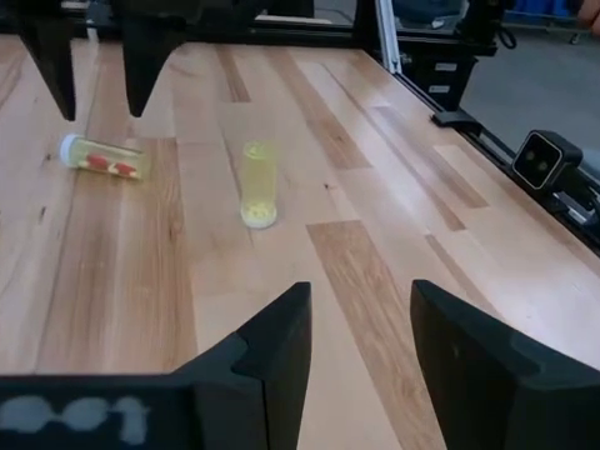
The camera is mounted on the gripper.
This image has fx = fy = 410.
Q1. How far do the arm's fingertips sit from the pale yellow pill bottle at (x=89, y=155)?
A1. 0.303 metres

